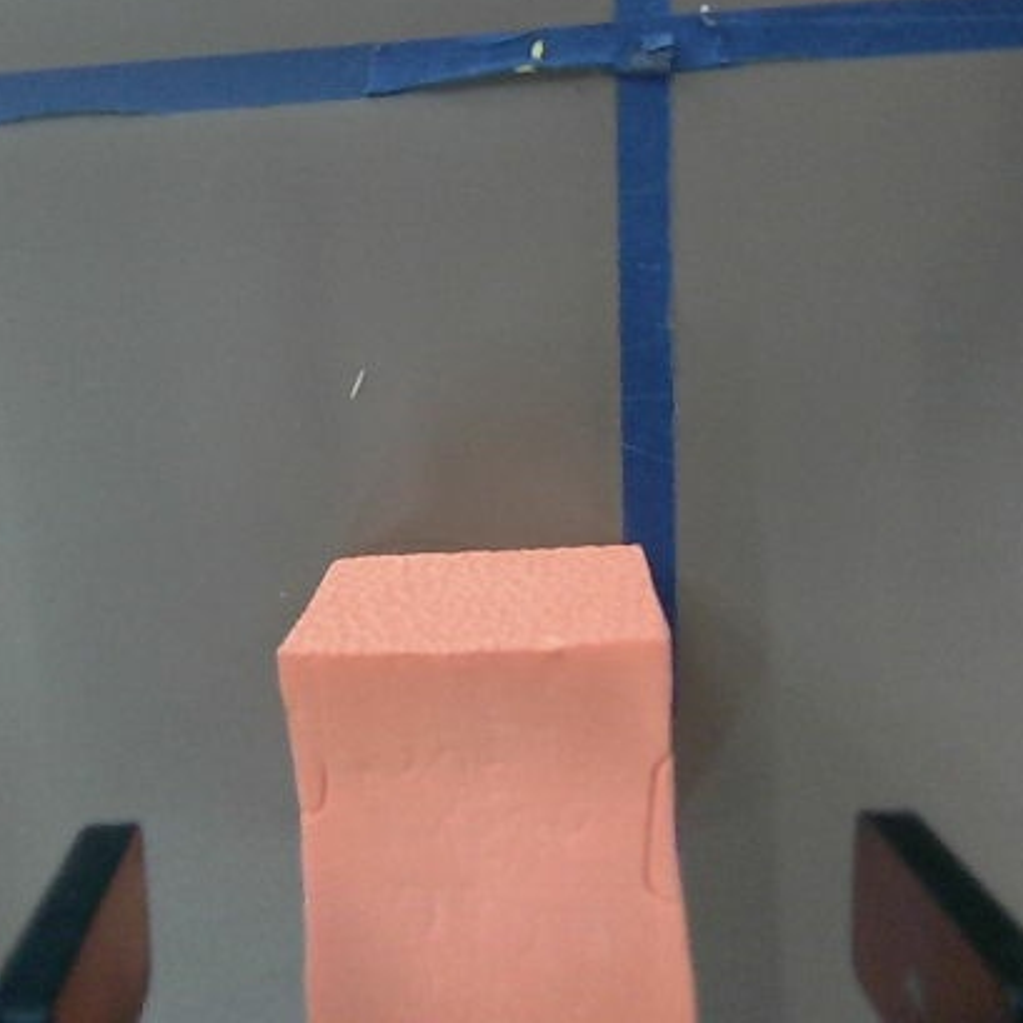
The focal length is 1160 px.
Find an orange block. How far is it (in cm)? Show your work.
Position in the image: (481, 696)
Endpoints: (301, 805), (670, 779)
Apparent size = sqrt((670 - 301)**2 + (805 - 779)**2) = 370 px
True size ~ 5.4 cm
Distance from the camera = focal length * true size / apparent size = 1160 * 5.4 / 370 = 16.9 cm
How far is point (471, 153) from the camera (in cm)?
21.2
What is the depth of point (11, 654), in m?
0.235
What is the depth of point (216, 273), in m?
0.220
